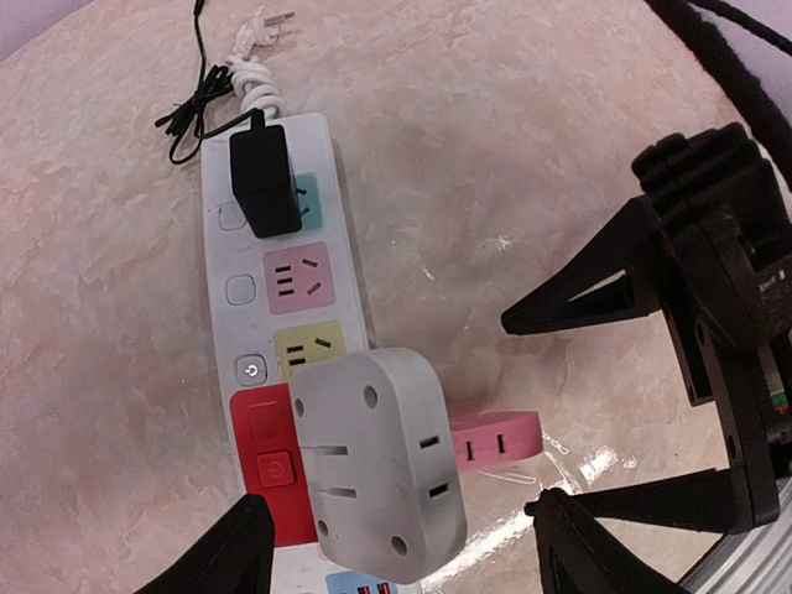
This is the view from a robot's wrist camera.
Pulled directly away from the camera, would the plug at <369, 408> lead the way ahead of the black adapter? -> No.
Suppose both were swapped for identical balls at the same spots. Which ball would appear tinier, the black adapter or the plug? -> The black adapter.
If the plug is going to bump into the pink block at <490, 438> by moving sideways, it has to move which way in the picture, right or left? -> Right.
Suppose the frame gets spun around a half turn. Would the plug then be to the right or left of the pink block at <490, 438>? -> Right.
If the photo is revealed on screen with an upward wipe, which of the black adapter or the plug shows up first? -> The plug.
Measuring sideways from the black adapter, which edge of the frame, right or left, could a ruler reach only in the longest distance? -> Right.
